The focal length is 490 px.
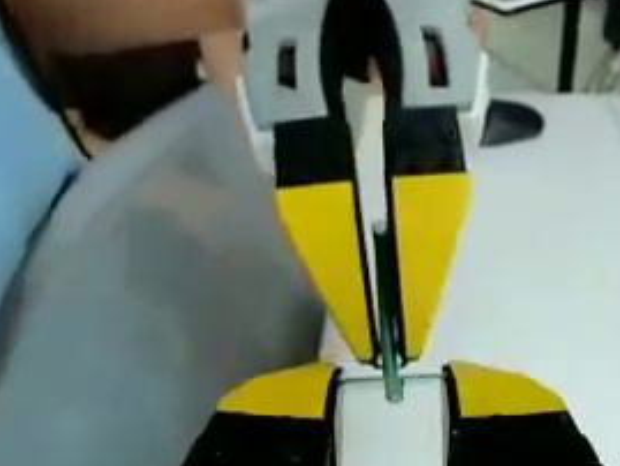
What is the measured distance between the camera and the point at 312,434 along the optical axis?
0.278ft

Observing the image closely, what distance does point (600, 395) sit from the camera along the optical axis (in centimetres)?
27.2

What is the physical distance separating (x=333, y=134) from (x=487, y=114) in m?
0.409

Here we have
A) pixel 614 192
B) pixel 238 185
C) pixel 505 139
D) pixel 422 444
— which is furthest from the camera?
pixel 505 139

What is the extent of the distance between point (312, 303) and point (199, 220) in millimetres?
118

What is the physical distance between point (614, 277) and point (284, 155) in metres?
0.326

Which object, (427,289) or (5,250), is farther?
(5,250)

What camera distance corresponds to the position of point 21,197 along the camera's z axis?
214 millimetres

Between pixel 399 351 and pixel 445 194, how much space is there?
0.136ft

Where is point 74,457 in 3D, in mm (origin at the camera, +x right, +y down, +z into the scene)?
(-122, 118, 211)

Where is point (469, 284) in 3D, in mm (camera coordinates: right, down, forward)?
(122, 43, 367)

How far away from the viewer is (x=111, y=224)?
261 millimetres

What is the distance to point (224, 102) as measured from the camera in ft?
1.150

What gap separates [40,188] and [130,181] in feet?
0.197

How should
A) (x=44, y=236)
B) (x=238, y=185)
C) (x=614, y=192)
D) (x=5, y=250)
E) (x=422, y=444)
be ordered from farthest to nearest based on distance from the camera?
1. (x=614, y=192)
2. (x=238, y=185)
3. (x=422, y=444)
4. (x=44, y=236)
5. (x=5, y=250)

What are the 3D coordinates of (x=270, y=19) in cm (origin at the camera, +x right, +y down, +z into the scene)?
(-1.5, -7.1, 15.3)

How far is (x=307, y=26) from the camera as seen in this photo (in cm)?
15.0

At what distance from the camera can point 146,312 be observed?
26.8cm

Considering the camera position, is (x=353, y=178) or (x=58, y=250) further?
(x=58, y=250)

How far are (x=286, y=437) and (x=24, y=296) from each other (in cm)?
19.0

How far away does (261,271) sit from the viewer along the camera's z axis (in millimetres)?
357

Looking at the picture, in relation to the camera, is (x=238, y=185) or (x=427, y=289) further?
(x=238, y=185)

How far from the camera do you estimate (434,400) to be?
0.302 meters
